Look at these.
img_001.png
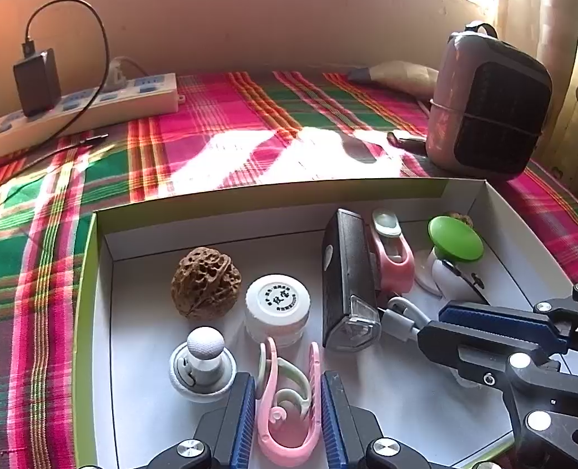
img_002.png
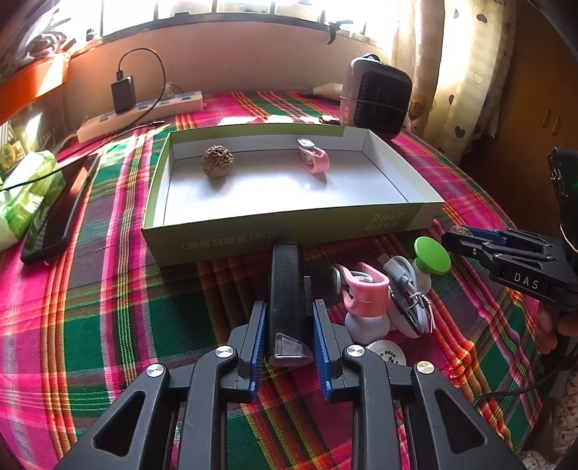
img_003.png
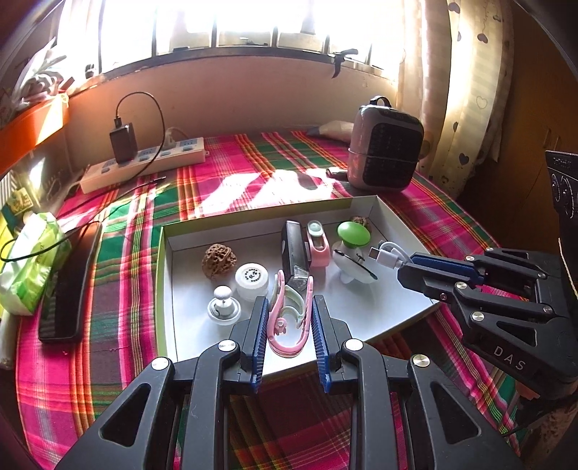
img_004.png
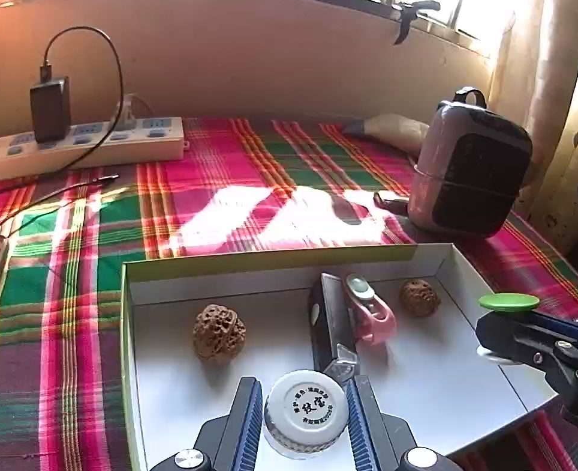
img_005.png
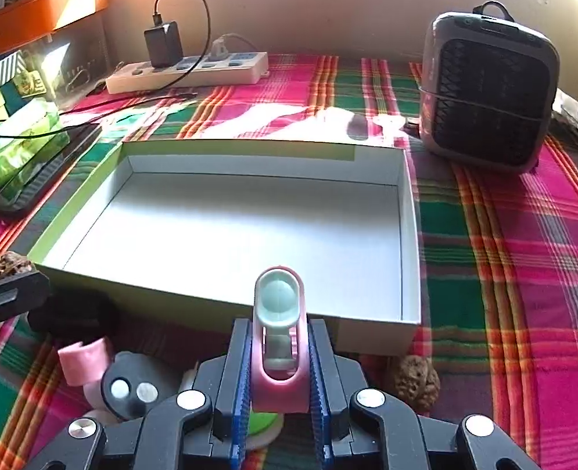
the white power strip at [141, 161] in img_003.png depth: 30.1 centimetres
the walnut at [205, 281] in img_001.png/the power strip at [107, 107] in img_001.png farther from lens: The power strip
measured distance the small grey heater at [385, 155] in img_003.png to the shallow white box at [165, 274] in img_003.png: 30.5 centimetres
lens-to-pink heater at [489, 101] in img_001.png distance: 23.2 centimetres
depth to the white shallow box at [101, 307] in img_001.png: 13.2 centimetres
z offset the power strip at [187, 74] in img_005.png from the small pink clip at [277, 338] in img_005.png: 34.8 centimetres
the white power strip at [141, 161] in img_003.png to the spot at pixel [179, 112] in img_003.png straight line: 18.5 centimetres
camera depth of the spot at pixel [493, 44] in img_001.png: 20.8 centimetres
